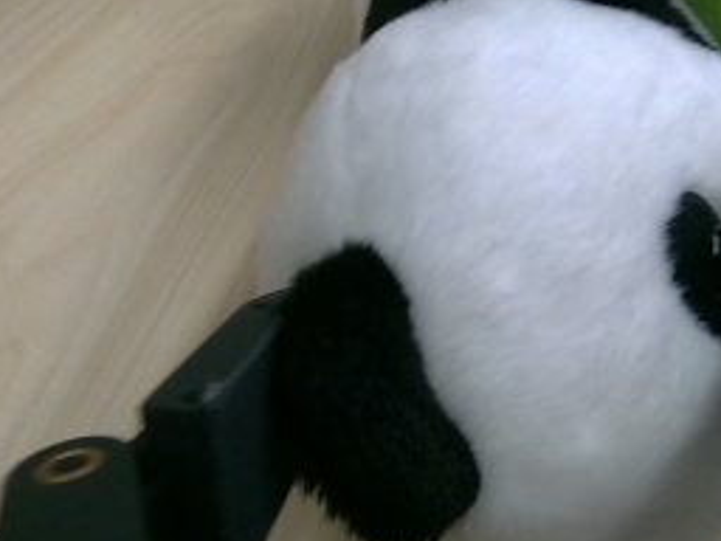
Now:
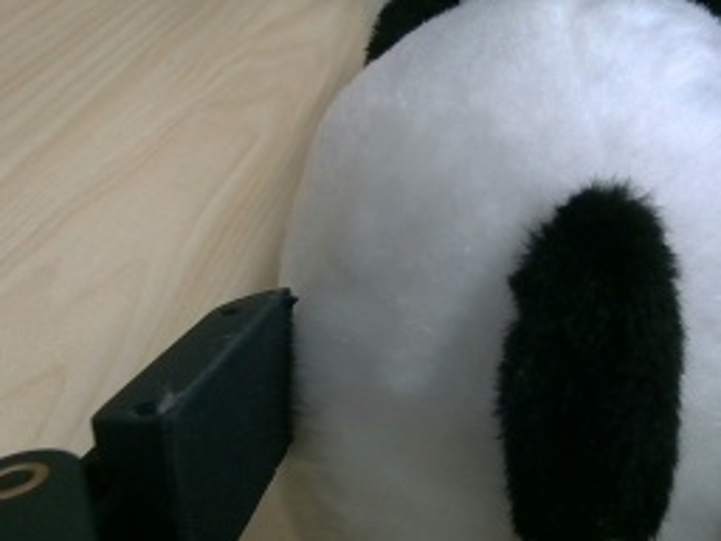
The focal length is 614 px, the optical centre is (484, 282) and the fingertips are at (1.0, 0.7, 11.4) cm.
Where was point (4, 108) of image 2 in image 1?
out of view
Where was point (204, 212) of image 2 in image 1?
[173, 175]
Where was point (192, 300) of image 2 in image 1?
[161, 269]
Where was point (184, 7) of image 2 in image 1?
out of view
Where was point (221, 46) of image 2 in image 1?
out of view
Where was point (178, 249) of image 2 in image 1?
[146, 214]
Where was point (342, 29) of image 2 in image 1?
out of view
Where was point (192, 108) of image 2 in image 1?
[161, 64]
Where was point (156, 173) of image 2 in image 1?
[121, 133]
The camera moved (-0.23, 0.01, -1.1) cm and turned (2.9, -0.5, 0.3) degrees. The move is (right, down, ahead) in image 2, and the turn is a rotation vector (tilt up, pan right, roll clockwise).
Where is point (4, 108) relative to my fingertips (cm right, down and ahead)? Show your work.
In image 1: out of view, so can't triangulate
Depth by eye: about 21.6 cm
Right of the camera: about -17.1 cm
Down from the camera: about -6.2 cm
From the fingertips = (right, down, depth) - fingertips = (-17.1, -6.2, 21.6) - (1.0, 0.7, 11.4) = (-18.1, -6.9, 10.2) cm
Would closing now pinch that exact spot? no
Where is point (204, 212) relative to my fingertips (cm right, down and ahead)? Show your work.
In image 1: (173, 175)
Lens distortion: small
Without the rotation = (173, 175) rotated by (-2.9, 0.5, -0.3) degrees = (182, 209)
Disparity in x = 182 - 204 = -22 px
Pixels from centre = 182 - 484 = -302 px
Depth = (focal length * move right - pixels from centre * move ahead) / disparity = (614 * (-0.23) - (-302) * (-1.1)) / (-22) = (-141.22 - 332.2) / (-22) = -473.42 / (-22) = 21.5 cm
Right of the camera = (x - centre x) * depth / focal length = (204 - 484) * 21.5 / 614 = -9.8 cm
Down from the camera = (y - centre y) * depth / focal length = (212 - 282) * 21.5 / 614 = -2.5 cm
From the fingertips = (right, down, depth) - fingertips = (-9.8, -2.5, 21.5) - (1.0, 0.7, 11.4) = (-10.8, -3.2, 10.1) cm
Would closing now pinch that exact spot? no
